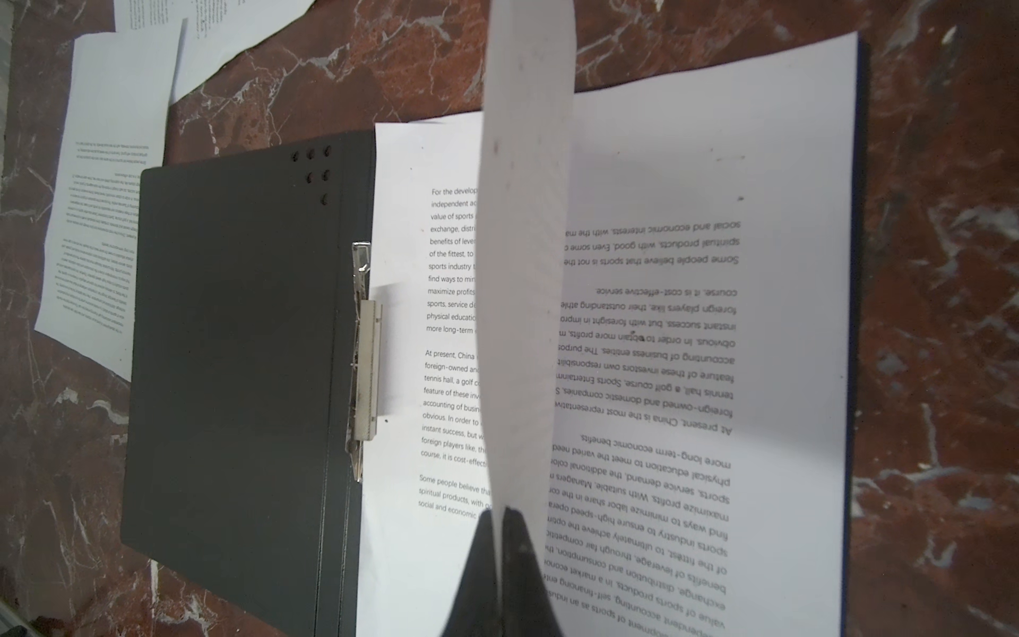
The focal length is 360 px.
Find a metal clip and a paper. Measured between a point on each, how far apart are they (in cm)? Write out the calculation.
Metal clip: at (369, 308), depth ≈ 18.8 cm
Paper: at (122, 67), depth ≈ 34.5 cm
Offset in the image plane ≈ 36.9 cm
Depth offset = 34.5 − 18.8 = 15.7 cm
Total distance = √(offset in the image plane² + depth offset²) = √(36.9² + 15.7²) = 40.1 cm
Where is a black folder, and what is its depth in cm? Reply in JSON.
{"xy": [242, 489], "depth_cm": 25.6}
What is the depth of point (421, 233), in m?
0.202
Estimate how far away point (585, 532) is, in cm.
16.4
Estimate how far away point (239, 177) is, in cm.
26.9
